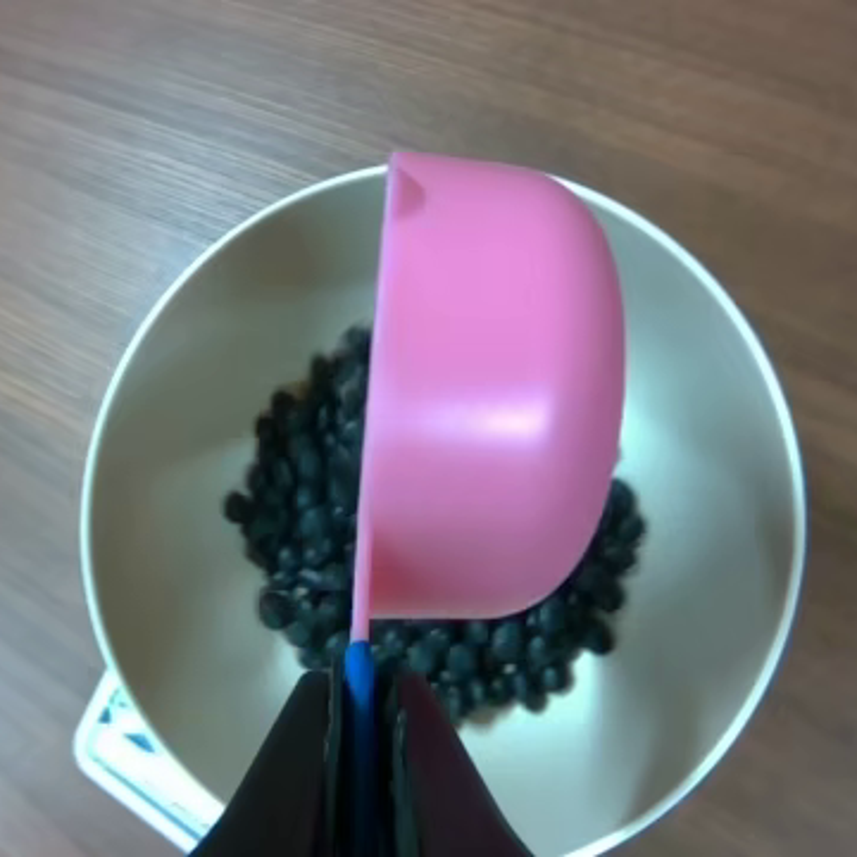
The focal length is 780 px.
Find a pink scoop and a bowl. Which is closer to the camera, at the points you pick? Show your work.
Pink scoop: at (498, 370), depth ~ 8.8 cm
Bowl: at (593, 762), depth ~ 18.4 cm
Depths: 8.8 < 18.4
Answer: pink scoop
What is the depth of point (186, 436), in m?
0.22
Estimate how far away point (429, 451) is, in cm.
8.7
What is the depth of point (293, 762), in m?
0.07
